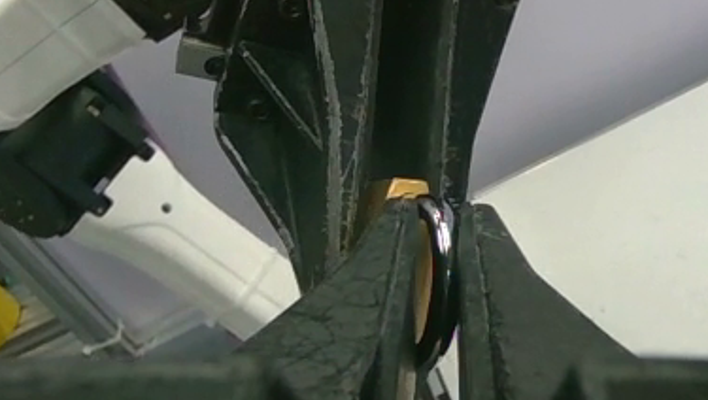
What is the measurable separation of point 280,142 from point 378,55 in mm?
43

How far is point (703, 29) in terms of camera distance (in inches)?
33.06

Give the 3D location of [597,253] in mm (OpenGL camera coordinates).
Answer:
(222, -49, -734)

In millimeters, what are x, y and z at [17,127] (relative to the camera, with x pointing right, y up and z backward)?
(-185, 42, -478)

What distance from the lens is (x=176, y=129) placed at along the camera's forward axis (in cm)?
78.5

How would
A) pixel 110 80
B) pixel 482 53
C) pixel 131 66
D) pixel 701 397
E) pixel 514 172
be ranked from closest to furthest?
pixel 701 397 < pixel 482 53 < pixel 110 80 < pixel 131 66 < pixel 514 172

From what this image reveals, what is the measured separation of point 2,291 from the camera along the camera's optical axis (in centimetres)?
98.2

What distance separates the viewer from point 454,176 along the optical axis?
0.172m

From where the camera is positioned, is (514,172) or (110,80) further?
(514,172)

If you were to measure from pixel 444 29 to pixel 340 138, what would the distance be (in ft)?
0.121

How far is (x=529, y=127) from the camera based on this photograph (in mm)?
869

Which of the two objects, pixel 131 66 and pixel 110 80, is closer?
pixel 110 80

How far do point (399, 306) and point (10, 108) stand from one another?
1.329ft

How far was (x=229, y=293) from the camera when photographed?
0.550 m

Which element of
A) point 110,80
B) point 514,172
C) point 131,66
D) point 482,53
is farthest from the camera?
point 514,172

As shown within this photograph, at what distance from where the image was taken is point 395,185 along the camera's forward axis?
0.555 ft

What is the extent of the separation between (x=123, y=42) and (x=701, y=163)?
582 mm

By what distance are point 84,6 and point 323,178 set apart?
0.716 ft

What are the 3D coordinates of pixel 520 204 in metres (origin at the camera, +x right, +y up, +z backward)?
(0.168, -0.004, -0.814)

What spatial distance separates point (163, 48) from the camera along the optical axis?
28.75 inches

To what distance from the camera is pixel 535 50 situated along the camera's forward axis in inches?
32.09

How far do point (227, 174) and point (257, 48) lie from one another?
632 mm
